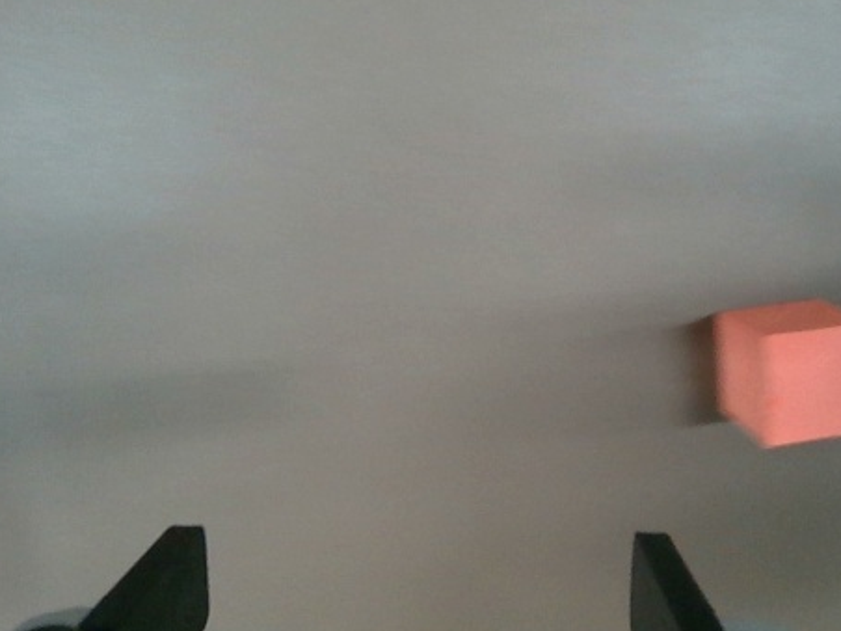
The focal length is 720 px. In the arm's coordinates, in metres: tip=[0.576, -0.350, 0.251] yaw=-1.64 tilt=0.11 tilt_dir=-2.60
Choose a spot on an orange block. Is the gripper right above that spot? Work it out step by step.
Orange block: at (797, 358)
Going straight down, the gripper lands at: (420, 331)
Error right in the picture ≈ 0.190 m
Error up in the picture ≈ -0.007 m
Picture right, in the arm's axes = (cos(yaw), sin(yaw)) = (cos(-1.64), sin(-1.64)) = (-0.069, -0.998)
Picture up, in the arm's axes = (-sin(yaw), cos(yaw)) = (0.998, -0.069)
Move = error right · picture right + error up · picture up = 0.190 · (-0.069, -0.998) + (-0.007) · (0.998, -0.069) = (-0.020, -0.189) m
New position = tip + move = (0.576, -0.350) + (-0.020, -0.189) = (0.556, -0.539) m
Length of the move = √((-0.020)² + (-0.189)²) = 0.190 m
Lined up (within 0.02 m)? 0.190 ≥ 0.02, so no
